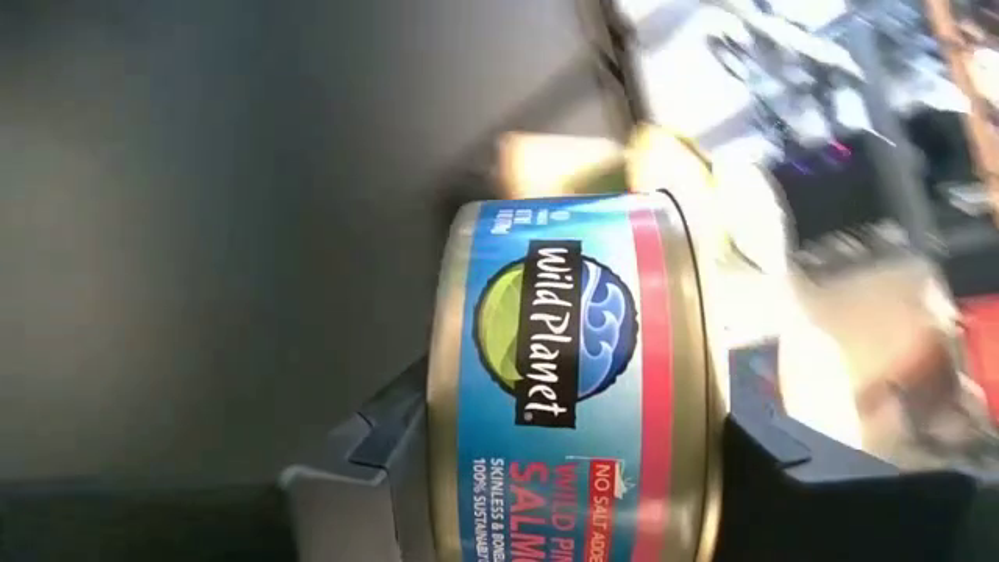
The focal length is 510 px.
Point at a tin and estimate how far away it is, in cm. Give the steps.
Position in the image: (578, 398)
Edge pixels: (430, 377), (723, 377)
Size in pixels = 723 - 430 = 293 px
Actual size ≈ 4.5 cm
Depth = focal length · actual size / size in pixels = 510 · 4.5 / 293 = 7.8 cm
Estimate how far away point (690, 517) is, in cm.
7.5
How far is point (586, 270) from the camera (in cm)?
8.3
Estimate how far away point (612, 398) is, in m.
0.074
